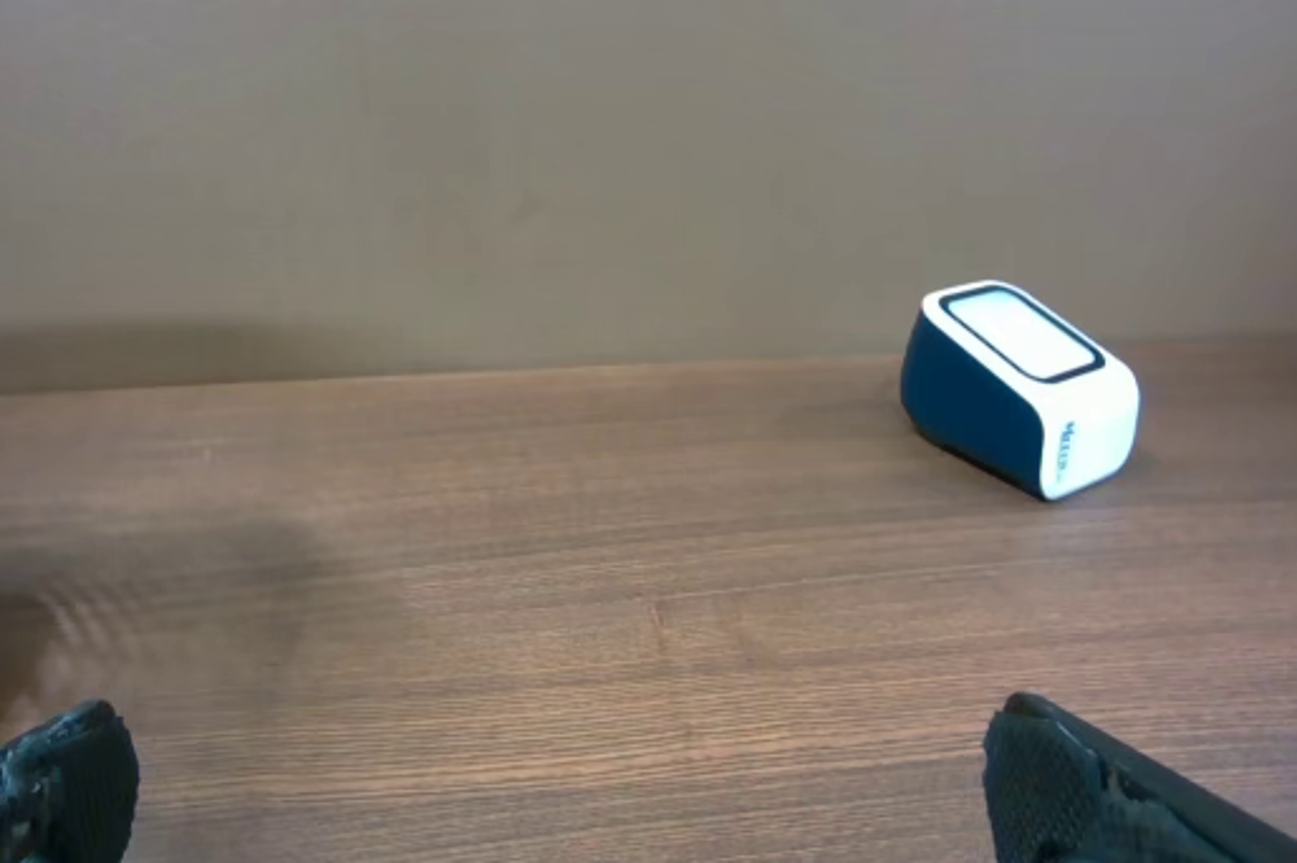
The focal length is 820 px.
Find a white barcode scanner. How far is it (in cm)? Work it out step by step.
Location: (1018, 389)
Edges: (912, 334), (1131, 444)
Size in pixels = sqrt((1131 - 912)^2 + (444 - 334)^2) = 245 px
True size ≈ 13.7 cm
Distance = focal length * true size / size in pixels = 820 * 13.7 / 245 = 45.9 cm
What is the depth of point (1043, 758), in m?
0.08
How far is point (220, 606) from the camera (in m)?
0.39
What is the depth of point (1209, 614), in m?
0.38
